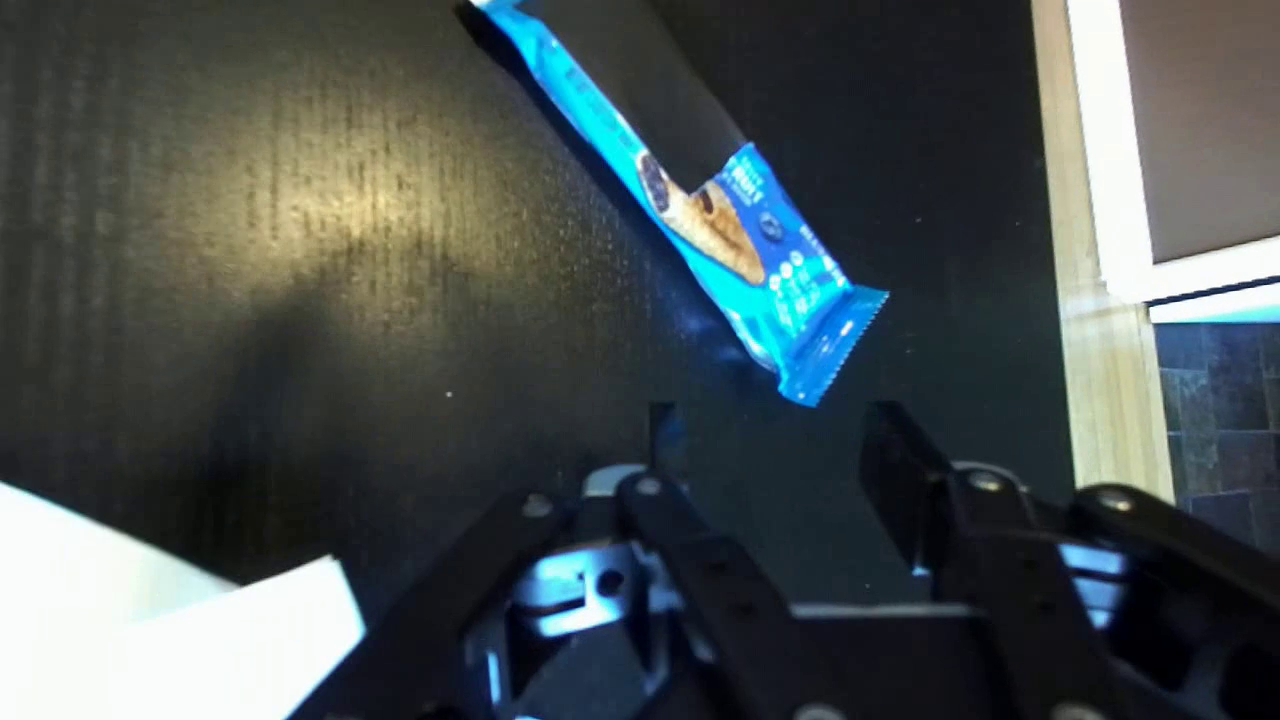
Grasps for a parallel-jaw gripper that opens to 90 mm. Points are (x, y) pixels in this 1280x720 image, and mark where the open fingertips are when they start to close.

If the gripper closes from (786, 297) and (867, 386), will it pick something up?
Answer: Yes

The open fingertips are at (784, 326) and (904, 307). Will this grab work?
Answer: No

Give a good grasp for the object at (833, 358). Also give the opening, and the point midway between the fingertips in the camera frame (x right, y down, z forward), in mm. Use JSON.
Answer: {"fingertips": [[805, 309], [859, 363]], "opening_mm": 26, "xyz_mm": [58, -8, 224]}

